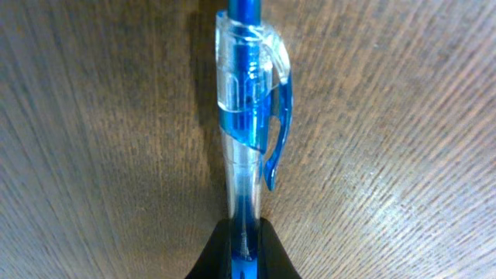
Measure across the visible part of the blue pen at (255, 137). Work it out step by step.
Real size ≈ 1.7 cm
Edge pixels: (222, 140), (287, 136)
Apparent size = √((287 - 222)² + (140 - 136)²) = 65 px
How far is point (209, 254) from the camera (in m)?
0.07
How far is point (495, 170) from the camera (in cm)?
7.1
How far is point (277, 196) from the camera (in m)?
0.09
